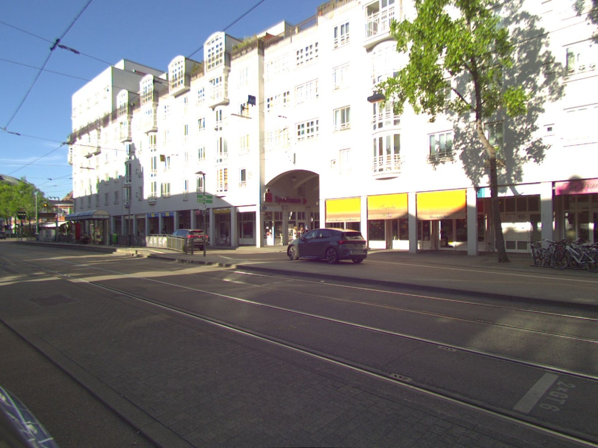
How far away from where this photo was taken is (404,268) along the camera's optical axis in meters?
14.5

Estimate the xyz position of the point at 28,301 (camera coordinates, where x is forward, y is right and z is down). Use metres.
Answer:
(8.00, -5.66, 1.57)

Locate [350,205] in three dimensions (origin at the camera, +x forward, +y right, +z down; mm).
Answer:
(24139, 3329, -1188)

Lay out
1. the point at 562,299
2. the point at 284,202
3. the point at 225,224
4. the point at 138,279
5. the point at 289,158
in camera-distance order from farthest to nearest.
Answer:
the point at 225,224 > the point at 284,202 > the point at 289,158 > the point at 138,279 > the point at 562,299

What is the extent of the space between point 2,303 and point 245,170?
79.8 feet

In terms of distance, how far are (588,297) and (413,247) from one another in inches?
541

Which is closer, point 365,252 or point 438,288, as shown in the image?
point 438,288

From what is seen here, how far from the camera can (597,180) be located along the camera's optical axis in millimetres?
15376

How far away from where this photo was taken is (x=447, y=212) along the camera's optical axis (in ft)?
64.6

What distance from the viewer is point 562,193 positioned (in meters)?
16.2

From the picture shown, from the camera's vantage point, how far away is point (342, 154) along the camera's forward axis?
24624 mm

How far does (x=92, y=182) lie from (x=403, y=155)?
50.1 meters

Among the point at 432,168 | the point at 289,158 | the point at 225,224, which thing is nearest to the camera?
the point at 432,168

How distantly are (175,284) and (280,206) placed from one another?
21.0 metres

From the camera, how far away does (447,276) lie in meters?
11.6

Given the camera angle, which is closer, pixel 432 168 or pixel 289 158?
pixel 432 168

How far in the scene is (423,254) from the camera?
2136cm

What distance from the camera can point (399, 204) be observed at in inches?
853

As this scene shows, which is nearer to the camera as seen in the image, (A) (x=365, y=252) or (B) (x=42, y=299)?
(B) (x=42, y=299)

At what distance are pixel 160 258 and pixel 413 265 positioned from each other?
12.9m

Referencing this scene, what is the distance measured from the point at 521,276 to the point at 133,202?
144 feet

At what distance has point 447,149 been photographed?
65.5 ft

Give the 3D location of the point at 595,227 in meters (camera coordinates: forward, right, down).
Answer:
(17.77, 14.49, 0.15)
